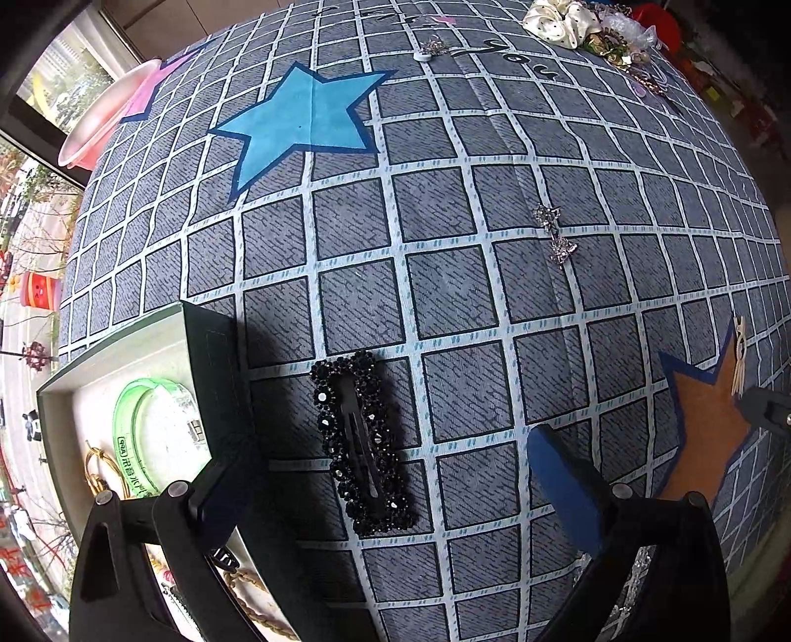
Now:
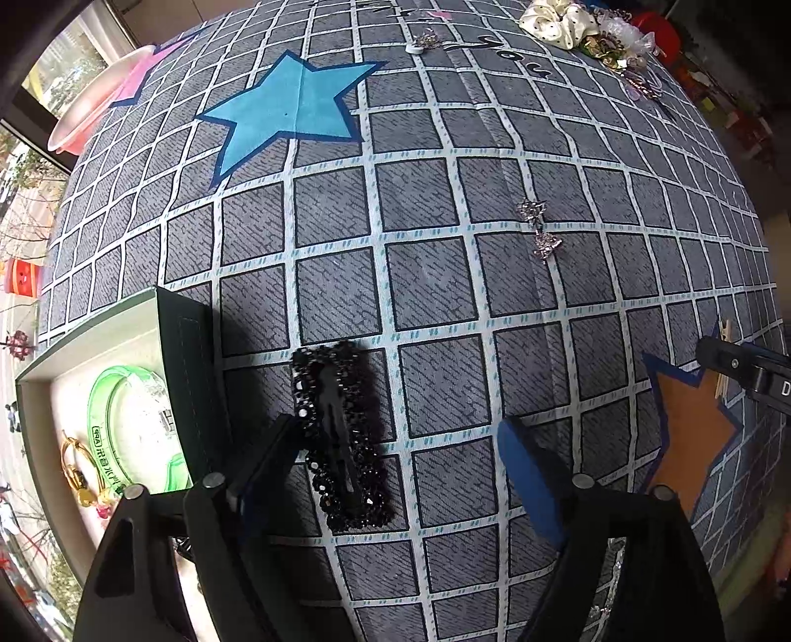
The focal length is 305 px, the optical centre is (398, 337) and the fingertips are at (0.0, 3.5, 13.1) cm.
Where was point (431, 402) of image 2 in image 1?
[455, 408]
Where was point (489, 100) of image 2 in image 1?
[499, 105]
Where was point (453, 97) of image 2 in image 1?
[464, 104]
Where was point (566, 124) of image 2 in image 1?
[576, 126]
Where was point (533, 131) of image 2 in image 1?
[543, 135]
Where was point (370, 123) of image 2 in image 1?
[383, 133]
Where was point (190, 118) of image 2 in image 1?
[203, 133]
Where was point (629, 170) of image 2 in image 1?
[640, 169]
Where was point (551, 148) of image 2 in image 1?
[563, 152]
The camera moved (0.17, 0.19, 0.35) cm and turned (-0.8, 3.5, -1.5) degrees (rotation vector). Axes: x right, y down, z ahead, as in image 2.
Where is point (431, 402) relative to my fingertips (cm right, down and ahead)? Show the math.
Match in image 1: (455, 408)
Lens distortion: small
Without the rotation = (455, 408) rotated by (0.8, -3.5, 1.5) degrees = (434, 404)
Disparity in x = 434 - 431 = 3 px, too small to triangulate
Estimated depth ≈ 12.2 cm
Right of the camera = (x - centre x) × depth / focal length = (431 - 398) × 12.2 / 305 = 1.3 cm
Down from the camera = (y - centre y) × depth / focal length = (402 - 337) × 12.2 / 305 = 2.6 cm
Offset = (right, down, depth) - fingertips = (1.3, 2.6, 12.2) - (0.0, 3.5, 13.1) = (1.3, -0.9, -0.9) cm
Between the fingers? maybe
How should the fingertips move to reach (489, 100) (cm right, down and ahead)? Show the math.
Match in image 1: (499, 105)
Lens distortion: too large to triangulate
Estimated depth ≈ 14.0 cm
Right of the camera ≈ 5.6 cm
Down from the camera ≈ -14.6 cm
Offset = (right, down, depth) - fingertips = (5.6, -14.6, 14.0) - (0.0, 3.5, 13.1) = (5.6, -18.1, 0.9) cm
Between the fingers? no
